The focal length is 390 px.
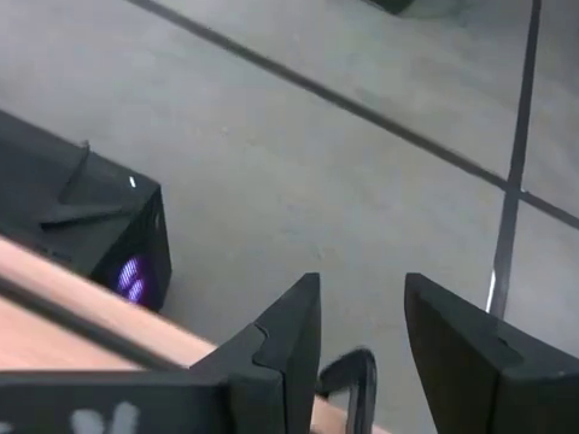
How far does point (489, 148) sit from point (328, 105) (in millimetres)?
808

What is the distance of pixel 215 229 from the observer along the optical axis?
52.32 inches

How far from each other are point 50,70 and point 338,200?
1.178 metres

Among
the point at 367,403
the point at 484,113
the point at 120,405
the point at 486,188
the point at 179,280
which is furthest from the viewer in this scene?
the point at 484,113

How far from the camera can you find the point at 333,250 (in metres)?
1.380

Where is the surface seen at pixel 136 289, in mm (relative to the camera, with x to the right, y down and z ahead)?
(-338, 164, 910)

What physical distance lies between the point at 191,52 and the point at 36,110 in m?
0.640

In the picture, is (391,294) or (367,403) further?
(391,294)

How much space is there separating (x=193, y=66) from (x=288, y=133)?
1.654ft

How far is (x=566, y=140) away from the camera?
1.986 metres

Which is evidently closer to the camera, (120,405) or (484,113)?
(120,405)

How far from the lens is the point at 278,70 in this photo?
70.63 inches

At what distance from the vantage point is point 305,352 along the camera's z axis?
2.94 inches

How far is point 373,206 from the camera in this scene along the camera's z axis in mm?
1509

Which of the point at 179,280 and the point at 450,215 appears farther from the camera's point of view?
the point at 450,215

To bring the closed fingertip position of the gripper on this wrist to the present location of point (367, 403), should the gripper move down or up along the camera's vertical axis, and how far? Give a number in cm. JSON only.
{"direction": "down", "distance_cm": 11.8}

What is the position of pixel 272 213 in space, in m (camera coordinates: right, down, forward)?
(-0.058, -0.010, 1.405)

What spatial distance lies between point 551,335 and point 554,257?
362 mm

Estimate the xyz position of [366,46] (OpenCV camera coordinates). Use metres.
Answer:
(0.400, -0.885, 2.010)

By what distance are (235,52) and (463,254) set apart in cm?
132.1

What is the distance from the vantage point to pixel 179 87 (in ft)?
5.335

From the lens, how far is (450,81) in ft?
6.618

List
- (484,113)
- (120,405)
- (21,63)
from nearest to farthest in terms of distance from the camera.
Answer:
(120,405) < (21,63) < (484,113)

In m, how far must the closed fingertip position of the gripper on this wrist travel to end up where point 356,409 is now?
0.220

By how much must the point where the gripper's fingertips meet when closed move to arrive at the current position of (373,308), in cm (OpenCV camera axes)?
(26.2, 28.7, 118.9)

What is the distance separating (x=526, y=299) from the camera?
1.421 m

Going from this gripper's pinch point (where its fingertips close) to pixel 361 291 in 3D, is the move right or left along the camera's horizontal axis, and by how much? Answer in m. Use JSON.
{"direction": "right", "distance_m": 0.225}
